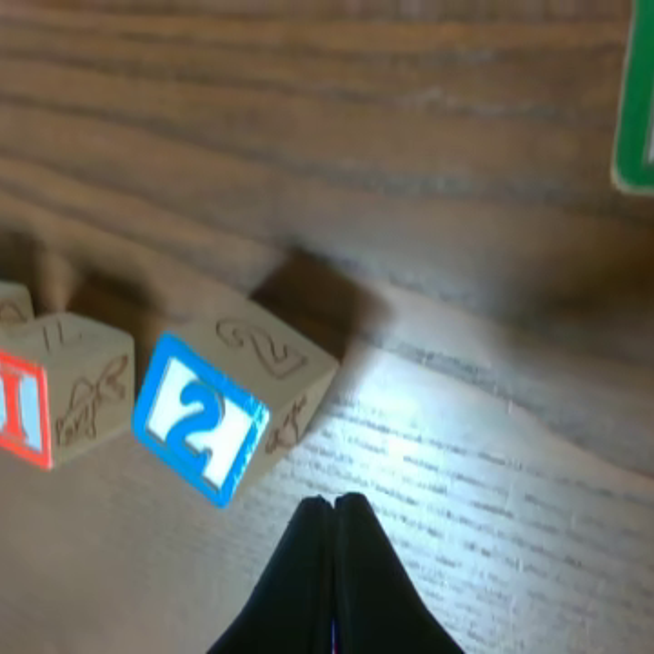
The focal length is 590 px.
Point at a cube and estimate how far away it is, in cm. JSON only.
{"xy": [53, 378], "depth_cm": 14.4}
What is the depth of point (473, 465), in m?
0.13
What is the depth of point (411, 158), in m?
0.12
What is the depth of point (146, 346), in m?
0.17
